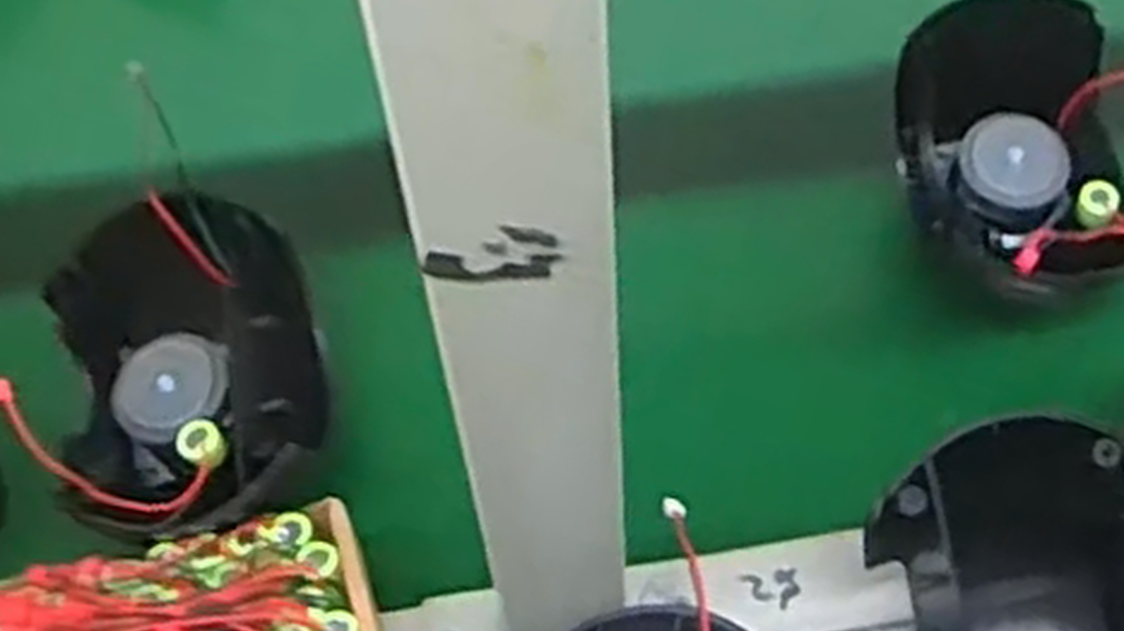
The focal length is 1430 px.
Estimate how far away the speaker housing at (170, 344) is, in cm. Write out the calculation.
Edge pixels: (185, 189), (185, 536)
True size ≈ 12.6 cm
Size in pixels = 536 - 189 = 347 px
Depth = focal length × true size / size in pixels = 1430 × 12.6 / 347 = 51.9 cm
